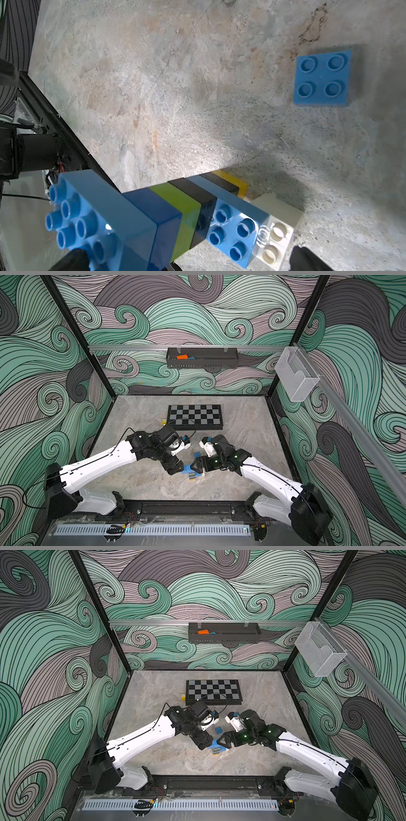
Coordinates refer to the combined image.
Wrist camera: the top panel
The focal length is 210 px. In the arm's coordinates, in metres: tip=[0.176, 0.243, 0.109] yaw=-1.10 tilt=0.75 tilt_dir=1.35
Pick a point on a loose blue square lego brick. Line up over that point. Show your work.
Loose blue square lego brick: pixel (322, 77)
Spot straight below the gripper: (231, 222)
Gap right in the picture ≈ 0.046 m
Gap up in the picture ≈ 0.088 m
Picture right, in the arm's axes = (cos(yaw), sin(yaw)) = (cos(-1.10), sin(-1.10)) = (0.454, -0.891)
Picture up, in the arm's axes = (-sin(yaw), cos(yaw)) = (0.891, 0.454)
Move = gap right × picture right + gap up × picture up = 0.046 × (0.454, -0.891) + 0.088 × (0.891, 0.454) = (0.099, -0.001) m
Target = tip + move = (0.176, 0.243) + (0.099, -0.001) = (0.275, 0.242) m
Length of the move = √(0.099² + (-0.001)²) = 0.099 m
Lined up already (within 0.02 m)? 0.099 ≥ 0.02, so no
